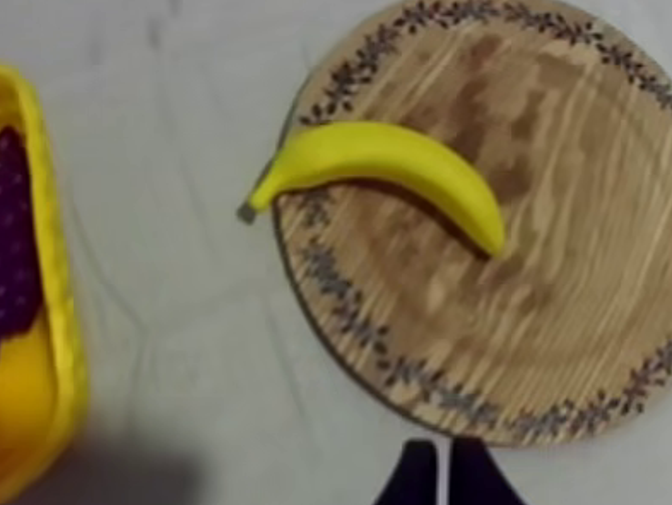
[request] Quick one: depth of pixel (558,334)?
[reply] 388 mm
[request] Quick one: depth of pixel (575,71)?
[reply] 424 mm
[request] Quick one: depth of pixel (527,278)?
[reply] 395 mm
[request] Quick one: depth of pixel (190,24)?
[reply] 437 mm
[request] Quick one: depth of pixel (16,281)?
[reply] 338 mm
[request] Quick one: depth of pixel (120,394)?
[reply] 382 mm
